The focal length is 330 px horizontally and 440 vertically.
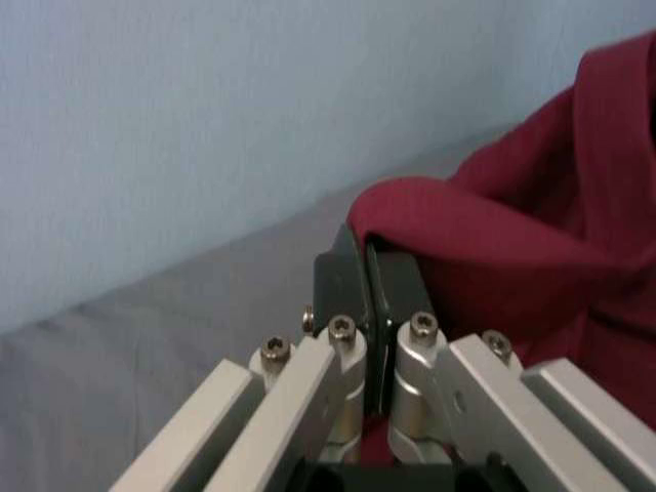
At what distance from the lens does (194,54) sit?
1.303 feet

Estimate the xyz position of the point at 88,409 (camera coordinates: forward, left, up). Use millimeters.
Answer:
(293, 211, -109)

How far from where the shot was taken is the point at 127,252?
46.3 centimetres

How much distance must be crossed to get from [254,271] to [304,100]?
0.200 metres

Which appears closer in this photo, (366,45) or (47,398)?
(47,398)

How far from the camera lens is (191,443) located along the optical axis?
2.53 inches

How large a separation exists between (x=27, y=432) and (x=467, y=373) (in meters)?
0.375

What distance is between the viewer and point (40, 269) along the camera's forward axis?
430 millimetres

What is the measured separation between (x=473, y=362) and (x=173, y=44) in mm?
424

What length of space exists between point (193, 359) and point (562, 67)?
68.3cm

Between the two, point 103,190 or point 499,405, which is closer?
point 499,405

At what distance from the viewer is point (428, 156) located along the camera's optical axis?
1.884 ft

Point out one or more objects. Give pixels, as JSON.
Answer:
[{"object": "garment", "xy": [532, 246]}]

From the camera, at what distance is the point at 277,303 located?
0.346m

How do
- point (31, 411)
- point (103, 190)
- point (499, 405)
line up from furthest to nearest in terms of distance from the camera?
1. point (103, 190)
2. point (31, 411)
3. point (499, 405)

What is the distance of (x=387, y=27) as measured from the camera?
1.544ft

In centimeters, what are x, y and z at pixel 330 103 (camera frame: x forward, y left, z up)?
(48.5, -0.8, 15.8)

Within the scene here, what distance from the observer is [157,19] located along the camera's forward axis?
0.370 m
